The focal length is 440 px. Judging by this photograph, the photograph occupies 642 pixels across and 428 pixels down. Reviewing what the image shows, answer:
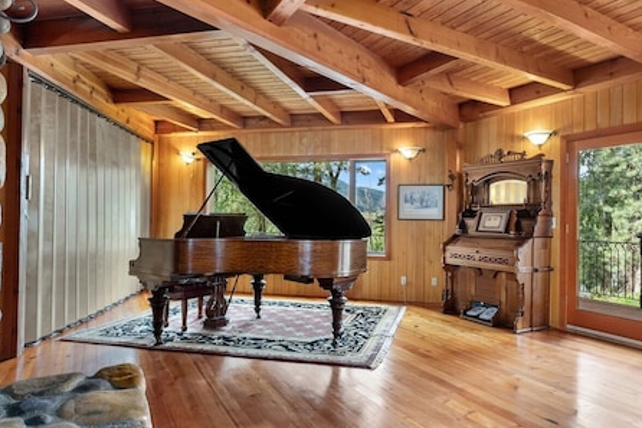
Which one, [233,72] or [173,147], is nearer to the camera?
[233,72]

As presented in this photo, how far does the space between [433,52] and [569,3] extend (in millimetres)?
1222

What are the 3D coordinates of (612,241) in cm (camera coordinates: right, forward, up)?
(281, 405, -26)

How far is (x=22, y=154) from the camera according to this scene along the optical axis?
367cm

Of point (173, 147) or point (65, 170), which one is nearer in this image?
point (65, 170)

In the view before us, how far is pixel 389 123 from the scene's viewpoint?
19.3 ft

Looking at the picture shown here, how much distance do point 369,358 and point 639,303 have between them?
2.57m

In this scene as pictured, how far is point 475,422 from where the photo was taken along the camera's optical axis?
2319 mm

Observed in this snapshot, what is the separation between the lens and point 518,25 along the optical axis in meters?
3.31

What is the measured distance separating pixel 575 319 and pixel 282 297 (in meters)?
3.58

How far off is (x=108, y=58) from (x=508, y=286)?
4.50m

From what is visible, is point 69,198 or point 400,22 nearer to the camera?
point 400,22

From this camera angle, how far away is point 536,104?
4666mm

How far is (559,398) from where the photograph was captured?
2.61 m

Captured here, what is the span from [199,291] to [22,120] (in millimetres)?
1961

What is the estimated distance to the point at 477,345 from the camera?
12.5 ft

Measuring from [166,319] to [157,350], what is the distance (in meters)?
0.56

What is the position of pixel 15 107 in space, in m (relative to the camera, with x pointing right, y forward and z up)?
(-2.38, 3.64, 0.83)

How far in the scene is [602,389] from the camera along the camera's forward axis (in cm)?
275

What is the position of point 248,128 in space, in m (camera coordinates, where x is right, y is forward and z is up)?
(-1.03, 6.45, 1.22)

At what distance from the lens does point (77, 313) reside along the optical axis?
4.69m

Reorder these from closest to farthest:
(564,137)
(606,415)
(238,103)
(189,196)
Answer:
1. (606,415)
2. (564,137)
3. (238,103)
4. (189,196)

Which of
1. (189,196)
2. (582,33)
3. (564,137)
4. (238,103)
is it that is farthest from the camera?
(189,196)
